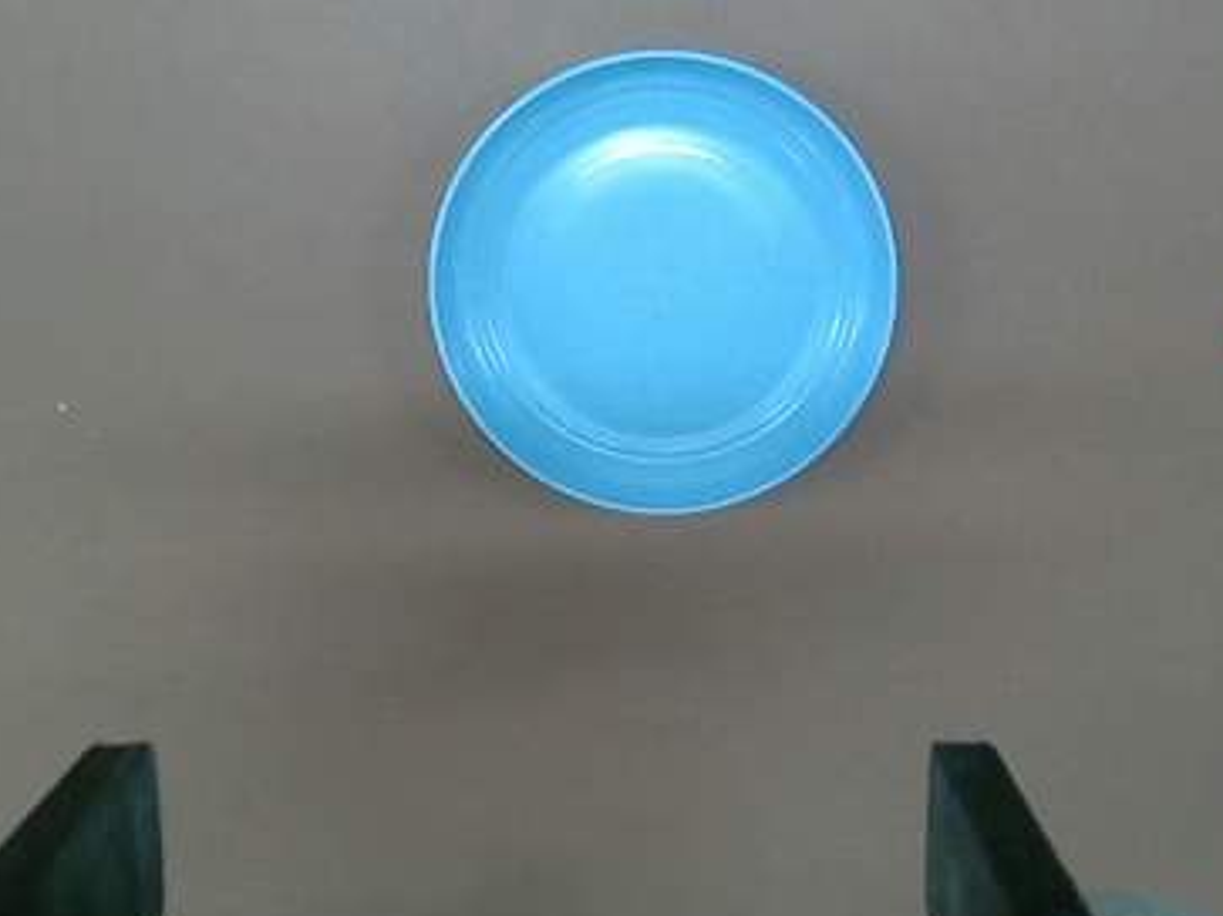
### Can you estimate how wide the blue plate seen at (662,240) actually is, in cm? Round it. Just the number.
20

